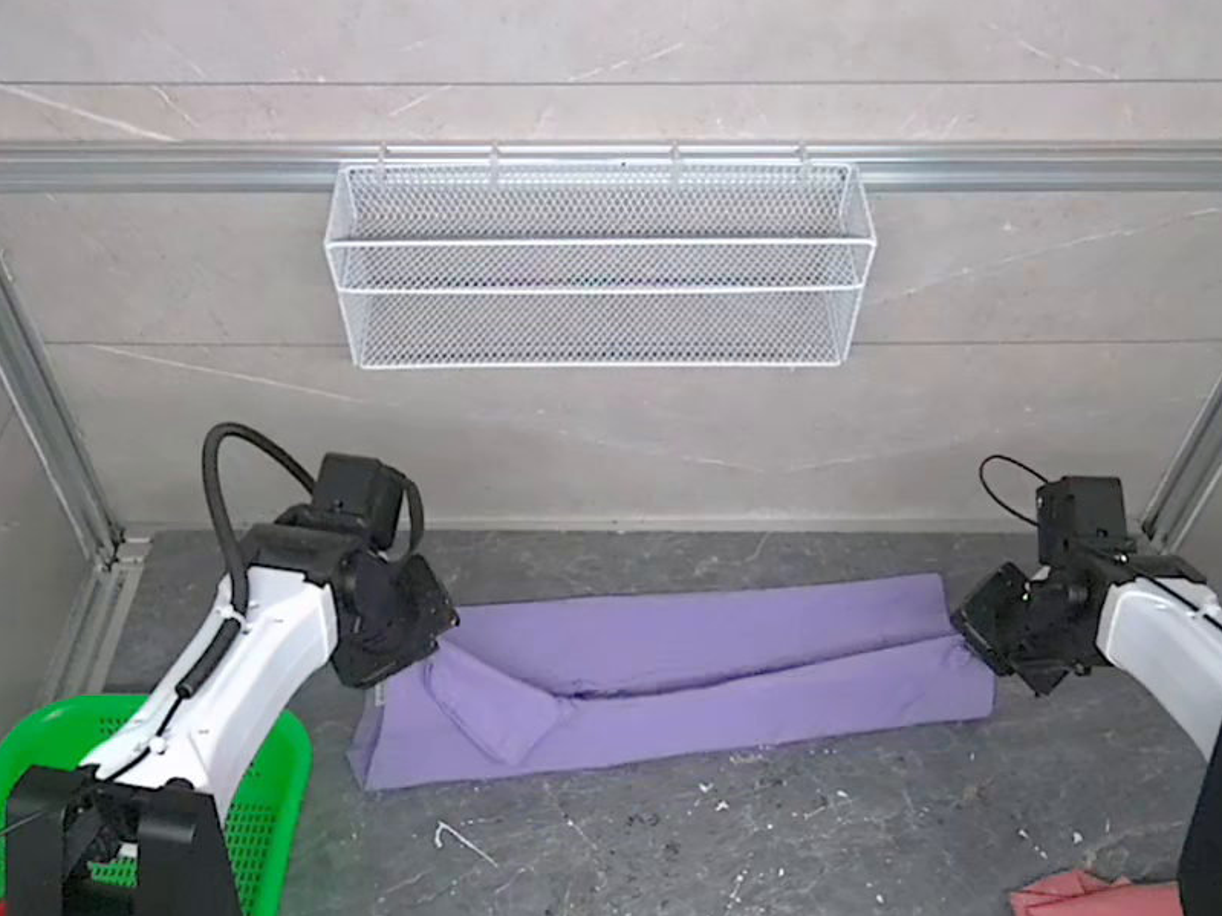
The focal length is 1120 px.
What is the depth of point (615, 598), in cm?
116.4
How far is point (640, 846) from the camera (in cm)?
98.9
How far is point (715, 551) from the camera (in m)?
1.22
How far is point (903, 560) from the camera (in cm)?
120.7
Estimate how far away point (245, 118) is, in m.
0.91
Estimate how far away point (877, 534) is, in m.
1.23
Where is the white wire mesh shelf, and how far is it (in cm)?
(770, 276), 89.8 cm
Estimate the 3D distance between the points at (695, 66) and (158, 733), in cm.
66.3
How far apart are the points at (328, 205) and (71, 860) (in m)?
0.55
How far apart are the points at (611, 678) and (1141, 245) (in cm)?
62.3
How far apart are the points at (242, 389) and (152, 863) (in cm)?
72.9
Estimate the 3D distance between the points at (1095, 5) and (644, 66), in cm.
34.4
